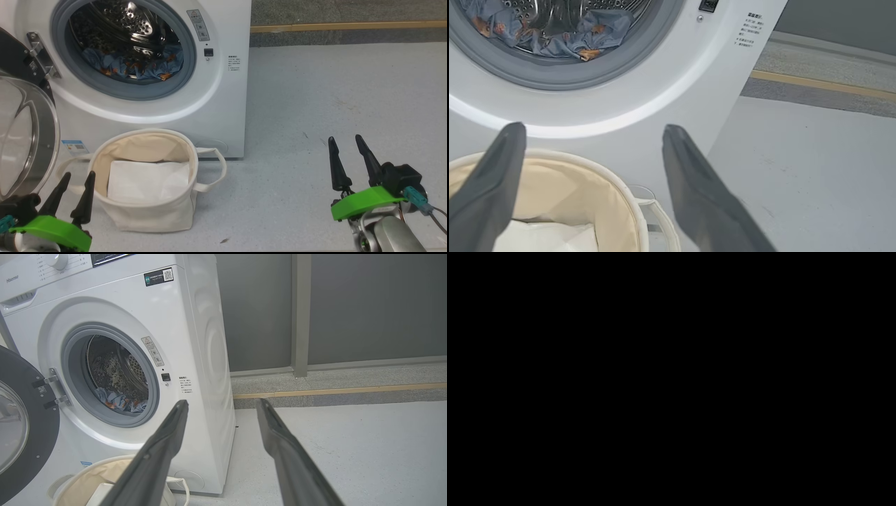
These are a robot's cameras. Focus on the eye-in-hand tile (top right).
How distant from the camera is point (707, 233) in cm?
7.7

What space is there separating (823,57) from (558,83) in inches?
56.03

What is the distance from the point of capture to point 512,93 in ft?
1.57

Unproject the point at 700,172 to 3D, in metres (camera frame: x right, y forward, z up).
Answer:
(0.006, 0.086, -0.011)

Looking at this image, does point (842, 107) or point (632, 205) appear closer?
point (632, 205)

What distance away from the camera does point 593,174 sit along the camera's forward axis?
1.795 ft

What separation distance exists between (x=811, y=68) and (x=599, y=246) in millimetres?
1233

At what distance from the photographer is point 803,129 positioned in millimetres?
1325

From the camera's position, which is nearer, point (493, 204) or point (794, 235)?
point (493, 204)

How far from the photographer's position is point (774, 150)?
116.0cm

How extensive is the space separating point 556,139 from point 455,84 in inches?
6.73

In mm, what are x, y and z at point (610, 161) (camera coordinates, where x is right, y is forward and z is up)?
(-105, 584, -60)

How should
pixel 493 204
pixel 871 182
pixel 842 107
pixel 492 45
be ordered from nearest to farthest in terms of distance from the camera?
pixel 493 204, pixel 492 45, pixel 871 182, pixel 842 107

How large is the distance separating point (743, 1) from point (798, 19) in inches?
50.43

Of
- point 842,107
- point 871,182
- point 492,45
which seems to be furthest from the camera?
point 842,107

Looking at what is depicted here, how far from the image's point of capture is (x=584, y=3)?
74.1cm

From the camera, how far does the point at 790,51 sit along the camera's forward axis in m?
1.58

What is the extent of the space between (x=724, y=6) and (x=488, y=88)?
1.157 feet

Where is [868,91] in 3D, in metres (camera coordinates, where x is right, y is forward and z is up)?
(0.772, 1.526, 0.140)

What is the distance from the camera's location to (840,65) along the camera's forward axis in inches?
63.80

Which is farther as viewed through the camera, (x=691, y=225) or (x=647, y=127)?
(x=647, y=127)

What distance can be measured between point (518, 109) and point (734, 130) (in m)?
0.81

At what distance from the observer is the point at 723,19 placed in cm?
48.2
